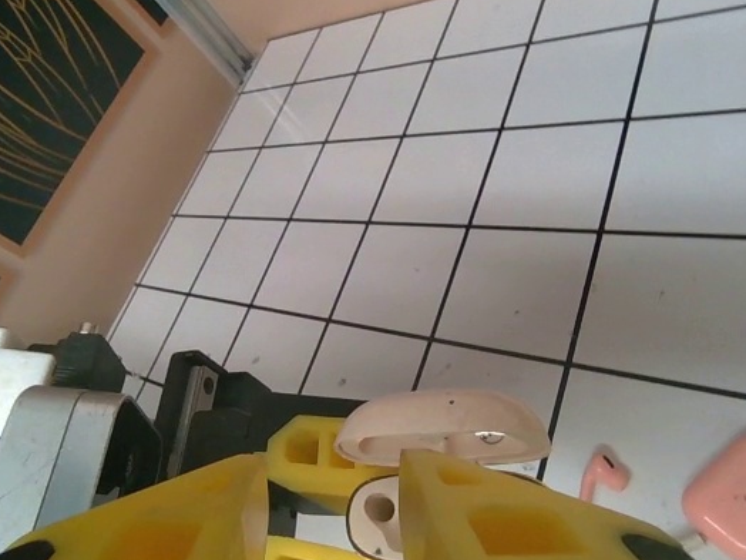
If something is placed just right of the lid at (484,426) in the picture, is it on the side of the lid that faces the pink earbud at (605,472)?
Yes

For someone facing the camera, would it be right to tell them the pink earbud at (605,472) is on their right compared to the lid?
No

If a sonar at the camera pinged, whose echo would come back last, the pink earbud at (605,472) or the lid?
The pink earbud

